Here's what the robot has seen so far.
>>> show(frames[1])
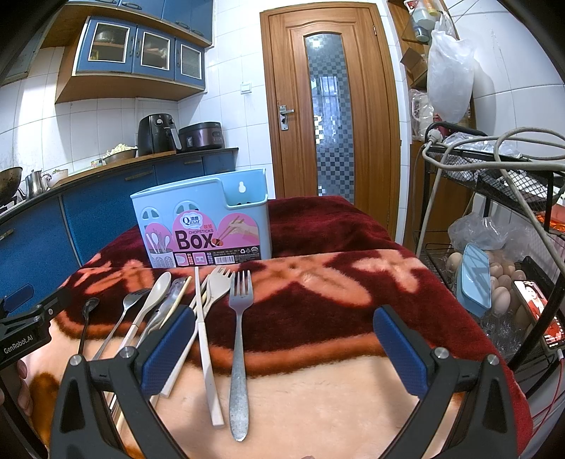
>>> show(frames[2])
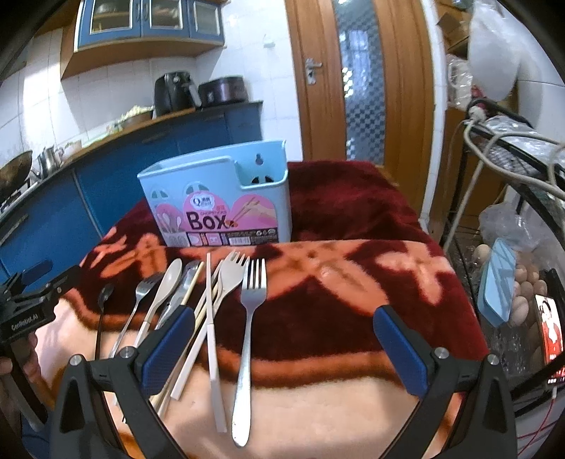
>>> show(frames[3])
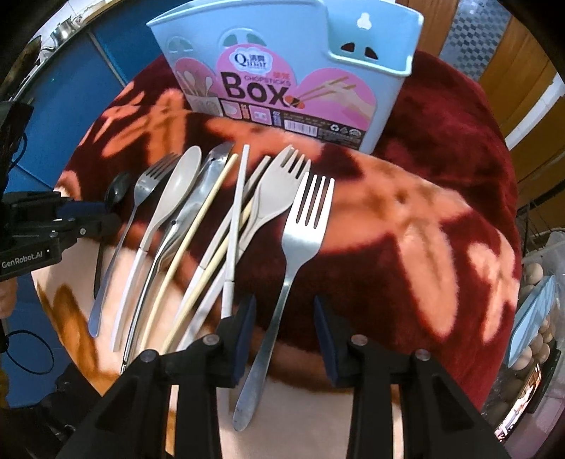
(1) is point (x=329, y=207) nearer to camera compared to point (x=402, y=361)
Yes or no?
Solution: no
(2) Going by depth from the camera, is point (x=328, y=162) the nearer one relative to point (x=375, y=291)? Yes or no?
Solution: no
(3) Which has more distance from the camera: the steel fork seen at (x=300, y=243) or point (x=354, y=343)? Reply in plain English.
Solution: Probably the steel fork seen at (x=300, y=243).
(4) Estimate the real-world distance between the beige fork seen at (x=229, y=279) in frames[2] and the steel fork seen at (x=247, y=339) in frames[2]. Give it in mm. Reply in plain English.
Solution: They're about 69 mm apart.
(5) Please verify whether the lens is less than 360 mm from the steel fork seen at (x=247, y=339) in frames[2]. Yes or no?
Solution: yes
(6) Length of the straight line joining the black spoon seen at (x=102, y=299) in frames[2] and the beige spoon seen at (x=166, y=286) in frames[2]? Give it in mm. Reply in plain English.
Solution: approx 104 mm
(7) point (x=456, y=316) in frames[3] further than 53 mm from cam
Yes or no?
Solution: yes
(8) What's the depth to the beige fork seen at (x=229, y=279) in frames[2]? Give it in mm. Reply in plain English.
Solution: Looks like 207 mm.
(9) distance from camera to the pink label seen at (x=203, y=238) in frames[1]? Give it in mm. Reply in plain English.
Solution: The depth is 259 mm.
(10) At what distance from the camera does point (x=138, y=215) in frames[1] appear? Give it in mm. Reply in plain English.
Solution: I'd say 251 mm.
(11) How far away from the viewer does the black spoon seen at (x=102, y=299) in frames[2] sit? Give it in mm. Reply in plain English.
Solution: Estimated at 189 mm.
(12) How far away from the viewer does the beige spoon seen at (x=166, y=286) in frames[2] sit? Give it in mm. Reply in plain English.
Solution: Looks like 197 mm.
